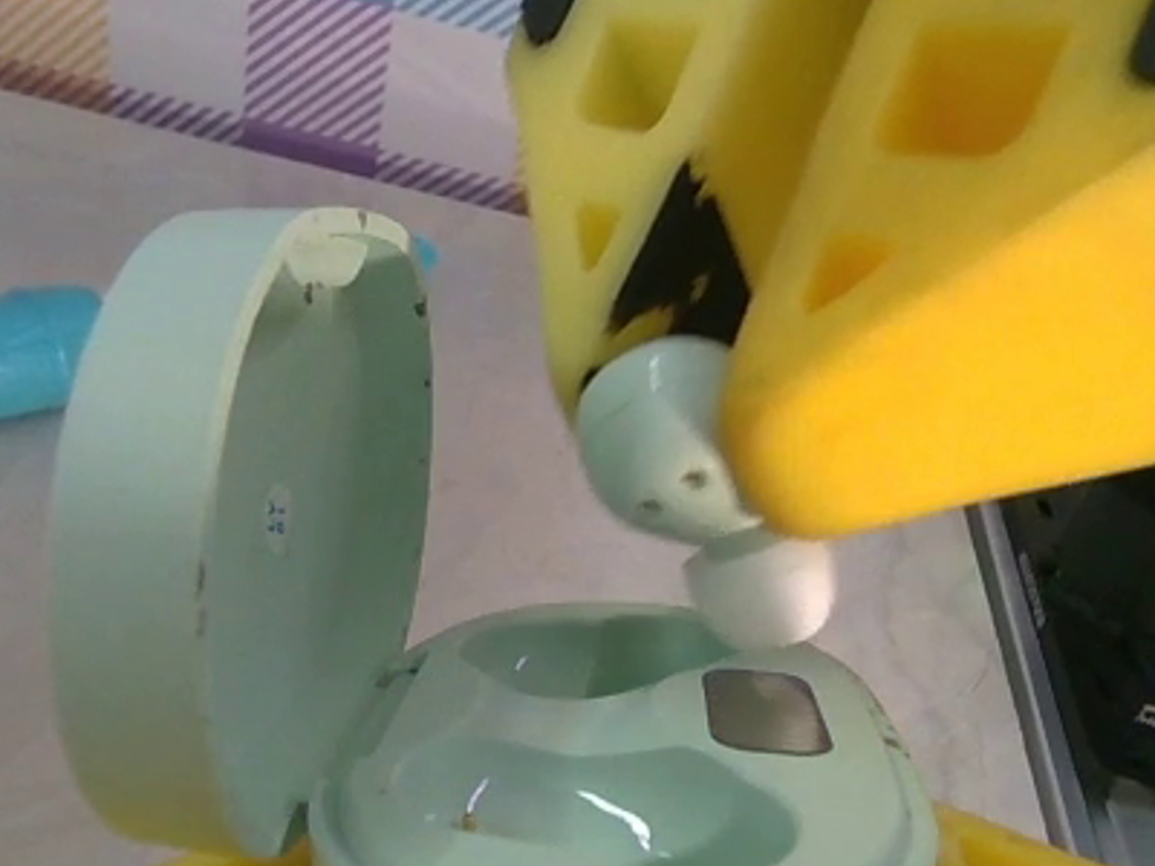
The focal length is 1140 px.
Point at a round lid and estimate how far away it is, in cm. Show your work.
Pixel: (238, 521)
Endpoints: (241, 212), (241, 853)
Size in the image = 853 - 212 = 641 px
Actual size: about 3.6 cm
Distance = focal length * actual size / size in the image = 1140 * 3.6 / 641 = 6.4 cm
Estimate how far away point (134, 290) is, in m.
0.058
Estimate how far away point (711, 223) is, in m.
0.090
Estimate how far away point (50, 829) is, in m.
0.296
